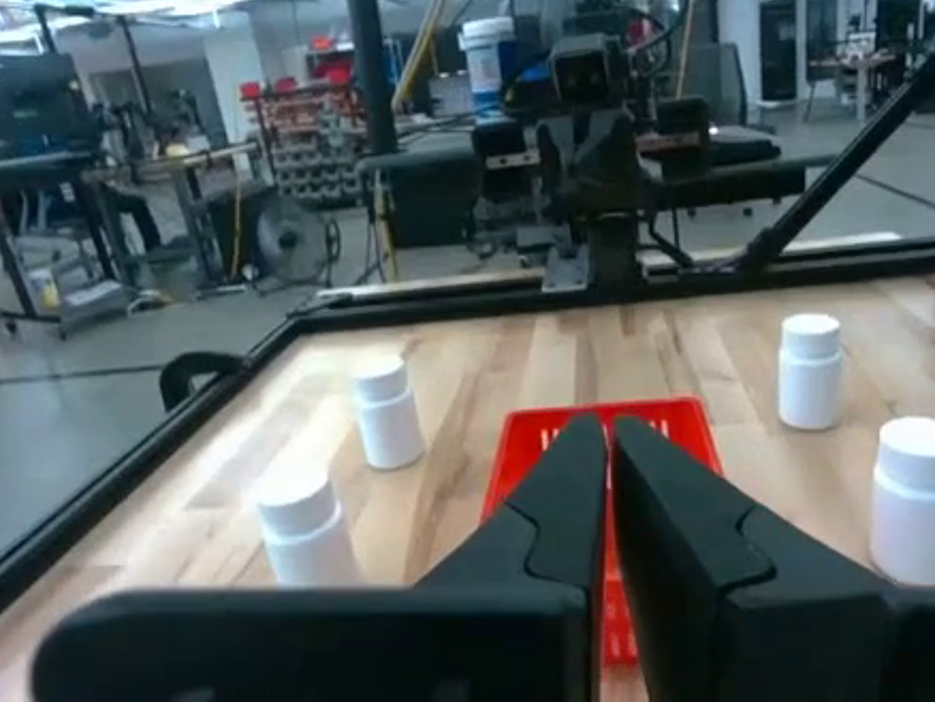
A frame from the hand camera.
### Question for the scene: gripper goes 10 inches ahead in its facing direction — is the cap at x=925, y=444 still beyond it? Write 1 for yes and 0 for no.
0

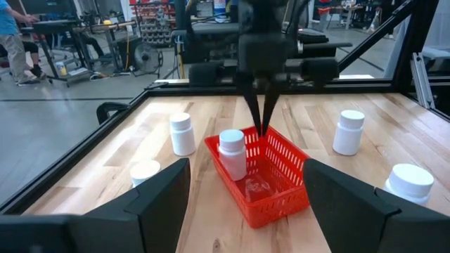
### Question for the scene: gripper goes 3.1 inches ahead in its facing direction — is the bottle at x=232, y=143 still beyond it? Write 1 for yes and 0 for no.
1

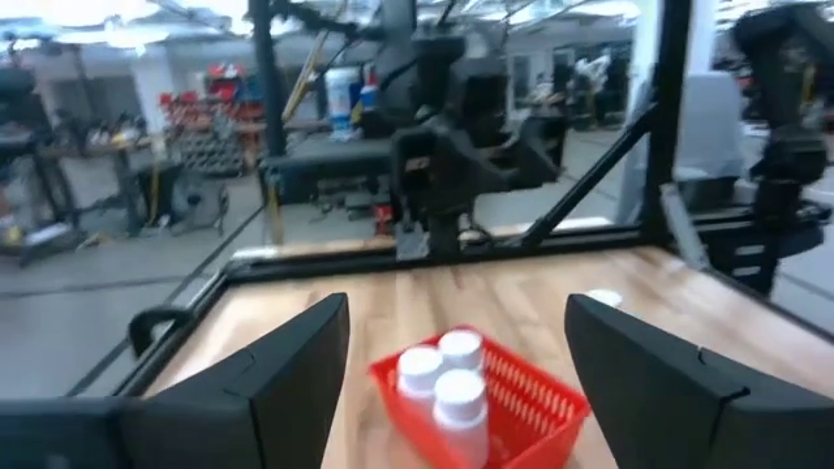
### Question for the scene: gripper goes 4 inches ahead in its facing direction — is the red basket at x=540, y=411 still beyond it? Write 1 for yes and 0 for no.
1

